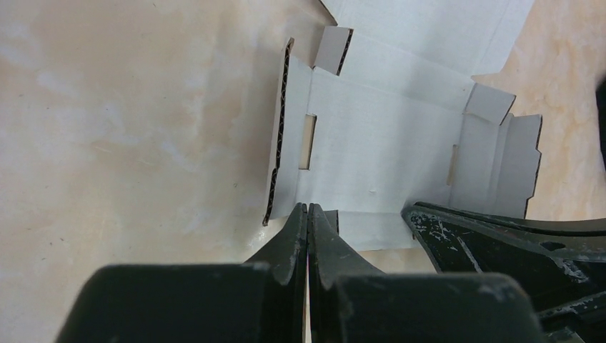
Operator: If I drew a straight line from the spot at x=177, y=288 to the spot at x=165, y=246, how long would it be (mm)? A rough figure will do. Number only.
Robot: 123
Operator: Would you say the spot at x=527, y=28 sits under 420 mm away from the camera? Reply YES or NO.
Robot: YES
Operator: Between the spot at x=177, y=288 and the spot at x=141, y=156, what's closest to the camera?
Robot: spot at x=177, y=288
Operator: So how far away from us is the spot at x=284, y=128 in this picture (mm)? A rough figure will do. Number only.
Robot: 154
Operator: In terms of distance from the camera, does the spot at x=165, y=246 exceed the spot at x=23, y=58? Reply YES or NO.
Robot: YES
